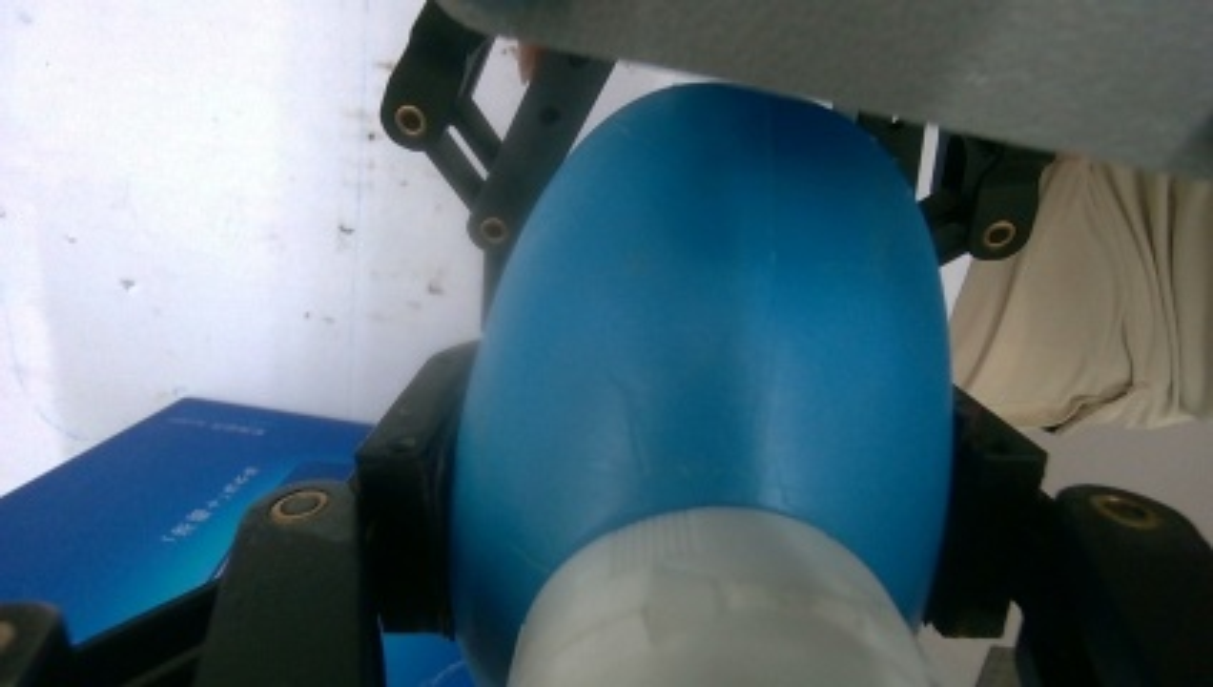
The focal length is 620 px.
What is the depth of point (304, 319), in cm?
31.7
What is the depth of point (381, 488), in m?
0.074
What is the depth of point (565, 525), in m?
0.066
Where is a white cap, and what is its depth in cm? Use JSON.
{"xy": [713, 596], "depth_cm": 5.2}
